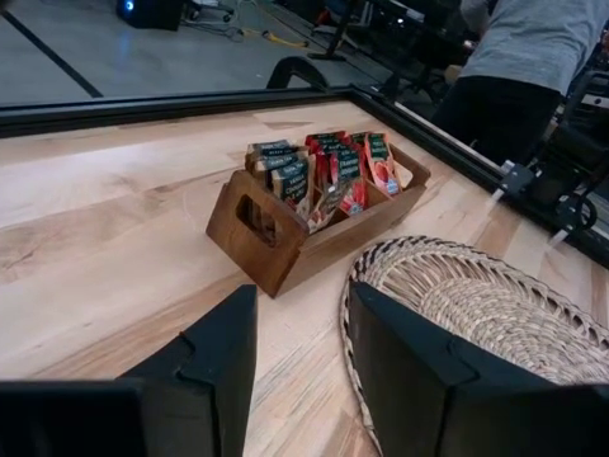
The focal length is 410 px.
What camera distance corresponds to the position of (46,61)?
200.4 centimetres

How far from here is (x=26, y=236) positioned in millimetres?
236

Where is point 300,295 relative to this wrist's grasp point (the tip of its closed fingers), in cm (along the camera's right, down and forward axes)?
(-0.4, 2.8, 19.2)

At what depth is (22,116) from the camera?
0.989 ft

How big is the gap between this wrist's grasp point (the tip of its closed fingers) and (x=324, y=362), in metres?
0.165

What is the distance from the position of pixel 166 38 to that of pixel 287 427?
3358mm

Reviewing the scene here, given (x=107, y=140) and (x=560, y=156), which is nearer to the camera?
(x=107, y=140)

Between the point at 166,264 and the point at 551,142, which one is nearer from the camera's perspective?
the point at 166,264

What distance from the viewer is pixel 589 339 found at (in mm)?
418

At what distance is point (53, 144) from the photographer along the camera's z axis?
0.313 m

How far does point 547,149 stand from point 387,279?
1.411 feet

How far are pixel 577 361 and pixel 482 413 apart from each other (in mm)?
405

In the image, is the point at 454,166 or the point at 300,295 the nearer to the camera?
the point at 300,295

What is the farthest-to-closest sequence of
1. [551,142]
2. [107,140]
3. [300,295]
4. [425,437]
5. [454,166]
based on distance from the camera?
[454,166] > [551,142] > [107,140] > [300,295] > [425,437]

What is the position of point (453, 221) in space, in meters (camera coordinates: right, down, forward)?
(0.183, -0.008, 0.526)

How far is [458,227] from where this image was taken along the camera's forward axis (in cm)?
51.4

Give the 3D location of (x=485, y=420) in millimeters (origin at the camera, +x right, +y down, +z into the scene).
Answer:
(22, 24, 52)

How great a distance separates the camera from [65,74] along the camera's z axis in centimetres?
198.4

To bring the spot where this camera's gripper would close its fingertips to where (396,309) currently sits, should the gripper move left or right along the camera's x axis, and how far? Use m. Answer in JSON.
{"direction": "right", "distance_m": 0.019}

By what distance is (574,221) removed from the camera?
63.7 cm

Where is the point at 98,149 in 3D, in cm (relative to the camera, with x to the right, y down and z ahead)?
(-17.4, -6.7, 33.4)

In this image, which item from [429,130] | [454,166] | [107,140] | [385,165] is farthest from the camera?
[429,130]

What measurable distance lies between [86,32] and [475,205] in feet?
9.199

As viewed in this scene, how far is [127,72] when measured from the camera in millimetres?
2293

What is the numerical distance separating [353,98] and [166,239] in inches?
22.59

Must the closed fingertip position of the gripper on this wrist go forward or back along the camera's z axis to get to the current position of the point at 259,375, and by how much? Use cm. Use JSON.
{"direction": "forward", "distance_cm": 12.3}

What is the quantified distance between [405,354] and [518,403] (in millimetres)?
27
